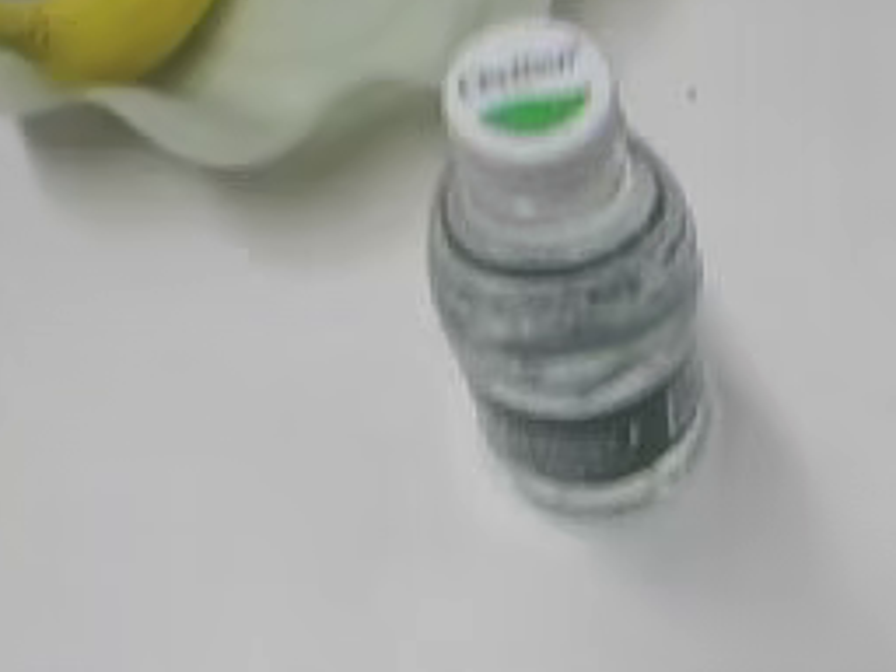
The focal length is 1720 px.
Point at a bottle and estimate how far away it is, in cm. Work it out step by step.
Position in the image: (568, 274)
Edge pixels: (431, 275), (696, 256)
Apparent span = sqrt((696 - 431)**2 + (275 - 256)**2) = 266 px
True span ~ 5.5 cm
Distance from the camera = focal length * true span / apparent span = 1720 * 5.5 / 266 = 35.6 cm
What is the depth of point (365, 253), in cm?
48.4
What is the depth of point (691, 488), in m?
0.45
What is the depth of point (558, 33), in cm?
31.3
